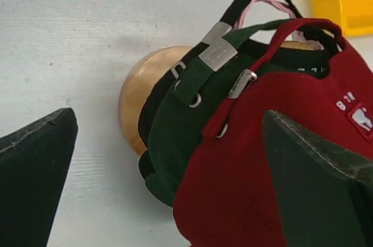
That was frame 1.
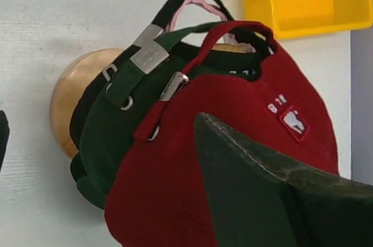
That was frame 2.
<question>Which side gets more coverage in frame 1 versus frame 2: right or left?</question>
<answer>left</answer>
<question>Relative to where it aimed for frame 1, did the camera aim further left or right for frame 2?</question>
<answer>right</answer>
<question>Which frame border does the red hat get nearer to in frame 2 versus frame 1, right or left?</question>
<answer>left</answer>
